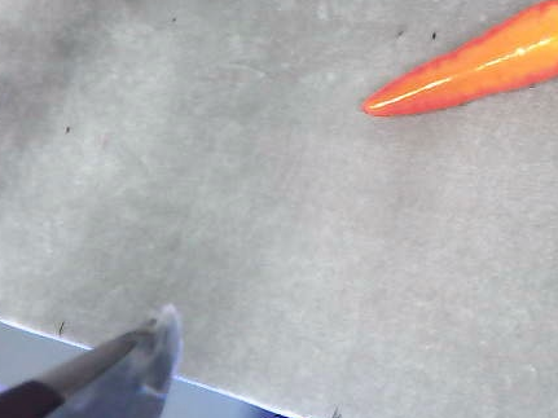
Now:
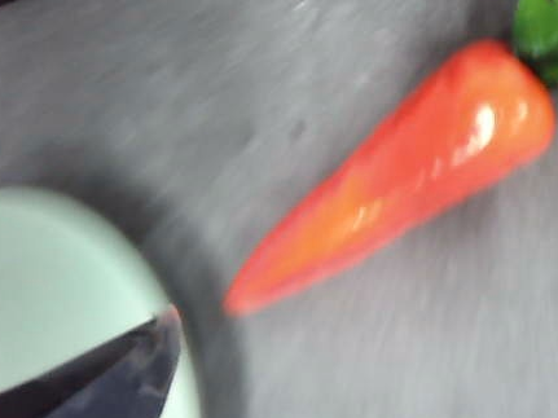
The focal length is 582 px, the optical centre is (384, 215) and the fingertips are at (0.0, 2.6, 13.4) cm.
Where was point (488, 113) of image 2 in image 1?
[556, 30]
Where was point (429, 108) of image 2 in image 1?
[523, 23]
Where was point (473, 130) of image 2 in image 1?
[545, 37]
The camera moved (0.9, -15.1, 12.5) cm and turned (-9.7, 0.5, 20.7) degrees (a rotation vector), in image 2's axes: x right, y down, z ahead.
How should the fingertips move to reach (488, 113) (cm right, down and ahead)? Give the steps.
Same point in image 1: (556, 30)
Lens distortion: small
With the camera's turn undone = (556, 30) rotated by (9.7, -0.5, -20.7) degrees = (463, -137)
Parallax in y = -137 - 113 = -250 px
Pixels from centre = -137 - 215 = -352 px
Depth = (focal length * move down - pixels from centre * move ahead) / parallax = (582 * (-15.1) - (-352) * 12.5) / (-250) = (-8788.2 - (-4400)) / (-250) = -4388.2 / (-250) = 17.6 cm
Right of the camera = (x - centre x) * depth / focal length = (488 - 384) * 17.6 / 582 = 3.1 cm
Down from the camera = (y - centre y) * depth / focal length = (113 - 215) * 17.6 / 582 = -3.1 cm
From the fingertips = (right, down, depth) - fingertips = (3.1, -3.1, 17.6) - (0.0, 2.6, 13.4) = (3.1, -5.7, 4.2) cm
Would closing now pinch that exact spot? no
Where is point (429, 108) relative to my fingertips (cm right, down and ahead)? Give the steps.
Same point in image 1: (523, 23)
Lens distortion: small
With the camera's turn undone = (523, 23) rotated by (9.7, -0.5, -20.7) degrees = (427, -132)
Parallax in y = -132 - 108 = -240 px
Pixels from centre = -132 - 215 = -347 px
Depth = (focal length * move down - pixels from centre * move ahead) / parallax = (582 * (-15.1) - (-347) * 12.5) / (-240) = (-8788.2 - (-4337.5)) / (-240) = -4450.7 / (-240) = 18.5 cm
Right of the camera = (x - centre x) * depth / focal length = (429 - 384) * 18.5 / 582 = 1.4 cm
Down from the camera = (y - centre y) * depth / focal length = (108 - 215) * 18.5 / 582 = -3.4 cm
From the fingertips = (right, down, depth) - fingertips = (1.4, -3.4, 18.5) - (0.0, 2.6, 13.4) = (1.4, -6.0, 5.1) cm
Would closing now pinch that exact spot? no
